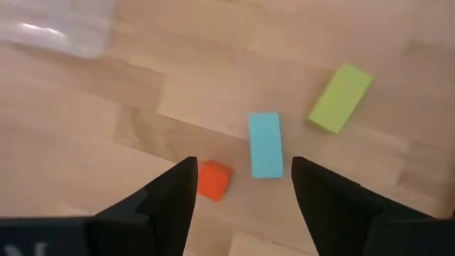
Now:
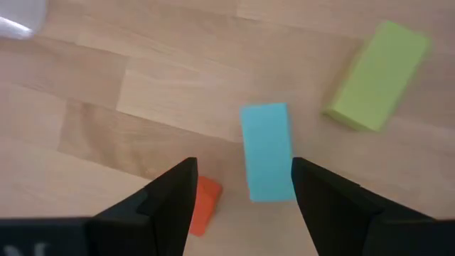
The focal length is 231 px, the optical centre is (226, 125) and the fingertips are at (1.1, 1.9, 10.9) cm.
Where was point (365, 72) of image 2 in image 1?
[330, 95]
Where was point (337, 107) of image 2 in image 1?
[313, 117]
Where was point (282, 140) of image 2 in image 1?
[276, 139]
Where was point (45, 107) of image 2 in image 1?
[103, 109]
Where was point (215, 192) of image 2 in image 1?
[228, 172]
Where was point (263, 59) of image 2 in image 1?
[264, 80]
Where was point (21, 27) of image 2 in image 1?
[91, 50]
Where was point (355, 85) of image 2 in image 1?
[324, 103]
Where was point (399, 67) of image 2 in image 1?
[352, 93]
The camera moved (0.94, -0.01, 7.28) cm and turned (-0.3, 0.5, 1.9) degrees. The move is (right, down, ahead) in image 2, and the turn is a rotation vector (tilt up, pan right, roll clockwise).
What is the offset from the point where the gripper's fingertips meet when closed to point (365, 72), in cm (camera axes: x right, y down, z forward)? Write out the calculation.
Match in image 1: (330, 95)
Lens distortion: small
With the camera's turn undone = (330, 95) rotated by (0.3, -0.5, -1.9) degrees = (327, 90)
Parallax in x = 327 - 365 = -38 px
Pixels from centre = 327 - 226 = 101 px
Depth = (focal length * move right - pixels from centre * move ahead) / parallax = (231 * 0.94 - 101 * 7.28) / (-38) = (217.14 - 735.28) / (-38) = -518.14 / (-38) = 13.6 cm
Right of the camera = (x - centre x) * depth / focal length = (365 - 226) * 13.6 / 231 = 8.2 cm
Down from the camera = (y - centre y) * depth / focal length = (72 - 125) * 13.6 / 231 = -3.1 cm
From the fingertips = (right, down, depth) - fingertips = (8.2, -3.1, 13.6) - (1.1, 1.9, 10.9) = (7.1, -5.0, 2.7) cm
Between the fingers? no
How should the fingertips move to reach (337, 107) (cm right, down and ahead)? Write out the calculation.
Match in image 1: (313, 117)
Lens distortion: small
With the camera's turn undone = (313, 117) rotated by (0.3, -0.5, -1.9) degrees = (310, 113)
Parallax in x = 310 - 337 = -27 px
Pixels from centre = 310 - 226 = 84 px
Depth = (focal length * move right - pixels from centre * move ahead) / parallax = (231 * 0.94 - 84 * 7.28) / (-27) = (217.14 - 611.52) / (-27) = -394.38 / (-27) = 14.6 cm
Right of the camera = (x - centre x) * depth / focal length = (337 - 226) * 14.6 / 231 = 7.0 cm
Down from the camera = (y - centre y) * depth / focal length = (107 - 125) * 14.6 / 231 = -1.1 cm
From the fingertips = (right, down, depth) - fingertips = (7.0, -1.1, 14.6) - (1.1, 1.9, 10.9) = (5.9, -3.0, 3.7) cm
Between the fingers? no
